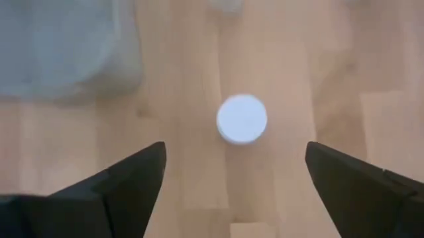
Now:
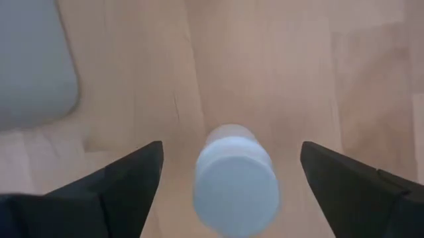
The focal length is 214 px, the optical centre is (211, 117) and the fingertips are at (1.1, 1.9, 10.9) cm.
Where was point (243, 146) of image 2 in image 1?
[250, 102]
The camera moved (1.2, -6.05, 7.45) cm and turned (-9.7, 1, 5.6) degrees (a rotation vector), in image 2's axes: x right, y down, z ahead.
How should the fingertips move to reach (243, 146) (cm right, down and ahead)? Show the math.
In image 1: (250, 102)
Lens distortion: small
With the camera's turn undone = (250, 102) rotated by (9.7, -1, -5.6) degrees = (244, 61)
Parallax in y = 61 - 146 = -85 px
Pixels from centre = 61 - 117 = -56 px
Depth = (focal length × move down - pixels from centre × move ahead) / parallax = (214 × (-6.05) - (-56) × 7.45) / (-85) = (-1294.7 - (-417.2)) / (-85) = -877.5 / (-85) = 10.3 cm
Right of the camera = (x - centre x) × depth / focal length = (243 - 211) × 10.3 / 214 = 1.5 cm
Down from the camera = (y - centre y) × depth / focal length = (146 - 117) × 10.3 / 214 = 1.4 cm
Offset = (right, down, depth) - fingertips = (1.5, 1.4, 10.3) - (1.1, 1.9, 10.9) = (0.4, -0.5, -0.6) cm
Between the fingers? yes
